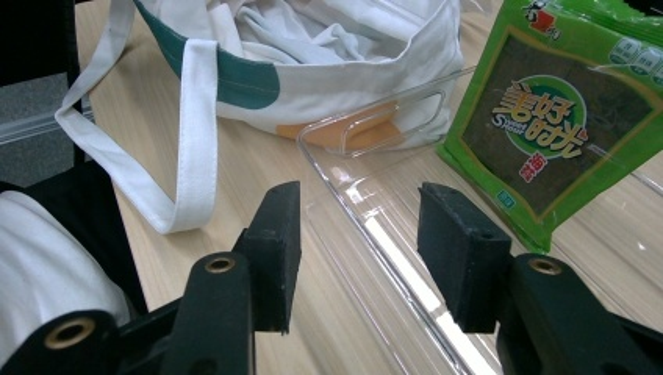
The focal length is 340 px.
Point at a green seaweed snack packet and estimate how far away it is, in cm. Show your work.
Position in the image: (555, 130)
Edge pixels: (473, 77), (648, 157)
Size in pixels = sqrt((648 - 473)^2 + (157 - 77)^2) = 192 px
Real size: about 10.3 cm
Distance from the camera = focal length * real size / size in pixels = 340 * 10.3 / 192 = 18.2 cm
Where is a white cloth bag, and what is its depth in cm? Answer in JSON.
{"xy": [313, 52], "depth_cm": 33.1}
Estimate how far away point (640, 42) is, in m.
0.147
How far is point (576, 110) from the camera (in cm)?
18.0
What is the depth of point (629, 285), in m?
0.228
